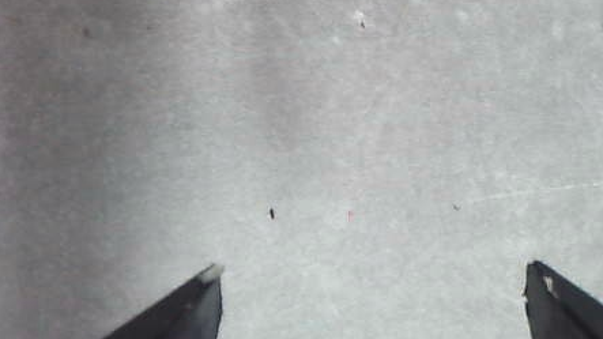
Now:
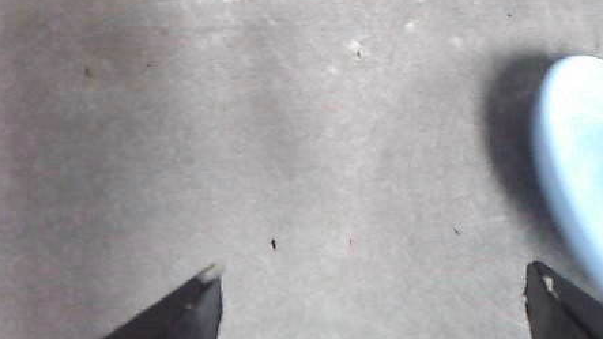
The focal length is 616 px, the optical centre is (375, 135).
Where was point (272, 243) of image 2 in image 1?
[271, 212]
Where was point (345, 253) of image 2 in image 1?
[343, 225]
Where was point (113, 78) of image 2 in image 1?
[112, 40]
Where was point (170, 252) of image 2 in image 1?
[168, 218]
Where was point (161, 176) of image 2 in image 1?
[159, 141]
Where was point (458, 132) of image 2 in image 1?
[460, 108]
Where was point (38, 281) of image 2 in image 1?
[34, 242]
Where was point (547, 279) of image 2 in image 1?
on the gripper
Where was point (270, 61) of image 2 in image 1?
[272, 29]
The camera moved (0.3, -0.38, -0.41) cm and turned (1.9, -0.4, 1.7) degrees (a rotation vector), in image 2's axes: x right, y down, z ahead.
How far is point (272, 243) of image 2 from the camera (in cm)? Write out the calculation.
In image 1: (271, 212)
Lens distortion: small
Corrected for the turn = (271, 212) rotated by (-1.9, 0.4, -1.7) degrees = (278, 236)
Parallax in y = 236 − 243 = -7 px, too small to triangulate
Depth ≈ 32.2 cm
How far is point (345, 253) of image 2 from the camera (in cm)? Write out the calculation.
In image 1: (343, 225)
Lens distortion: small
Corrected for the turn = (343, 225) rotated by (-1.9, 0.4, -1.7) degrees = (350, 247)
Parallax in y = 247 − 253 = -6 px, too small to triangulate
Depth ≈ 33.5 cm
